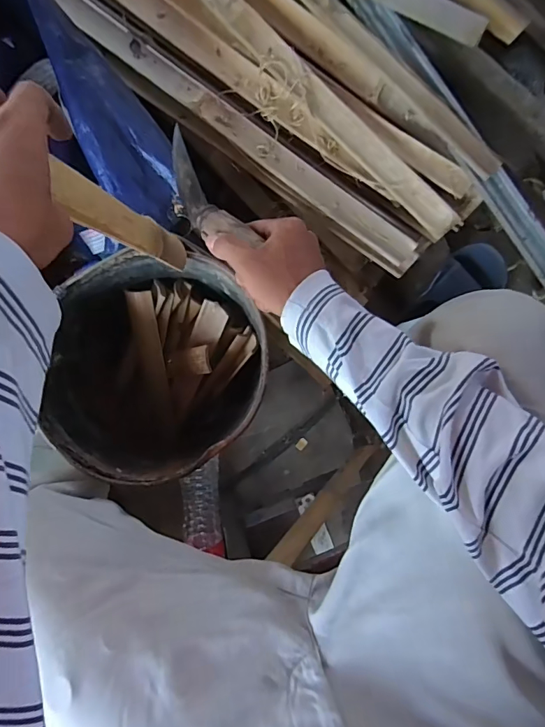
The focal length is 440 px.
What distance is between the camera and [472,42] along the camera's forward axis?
60.5 cm

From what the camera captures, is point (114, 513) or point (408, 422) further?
point (114, 513)

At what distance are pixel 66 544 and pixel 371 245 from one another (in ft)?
1.815

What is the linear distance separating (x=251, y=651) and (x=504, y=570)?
225 mm

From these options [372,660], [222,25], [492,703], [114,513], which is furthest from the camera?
[222,25]

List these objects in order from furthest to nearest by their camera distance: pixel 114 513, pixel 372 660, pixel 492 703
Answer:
1. pixel 114 513
2. pixel 372 660
3. pixel 492 703

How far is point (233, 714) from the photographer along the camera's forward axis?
0.364 meters

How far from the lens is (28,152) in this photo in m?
0.230

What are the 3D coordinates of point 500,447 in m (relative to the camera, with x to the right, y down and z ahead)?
(0.157, 0.058, 0.303)

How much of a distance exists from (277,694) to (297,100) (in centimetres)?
74.4

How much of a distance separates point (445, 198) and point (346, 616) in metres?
0.589

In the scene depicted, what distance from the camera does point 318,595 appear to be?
42.2cm

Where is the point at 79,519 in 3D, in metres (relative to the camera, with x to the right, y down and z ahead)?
(-0.212, 0.171, 0.484)

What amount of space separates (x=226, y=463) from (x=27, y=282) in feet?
2.248

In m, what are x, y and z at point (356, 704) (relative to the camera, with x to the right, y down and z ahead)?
(0.066, 0.269, 0.347)

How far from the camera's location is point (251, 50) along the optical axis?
0.677 meters

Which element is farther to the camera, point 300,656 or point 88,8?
point 88,8

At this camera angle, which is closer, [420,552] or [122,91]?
[420,552]

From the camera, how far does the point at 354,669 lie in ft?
1.205

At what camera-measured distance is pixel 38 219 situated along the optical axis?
229mm

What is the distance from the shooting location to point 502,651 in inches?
13.07

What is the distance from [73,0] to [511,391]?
0.857 metres

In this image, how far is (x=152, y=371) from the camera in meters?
0.719
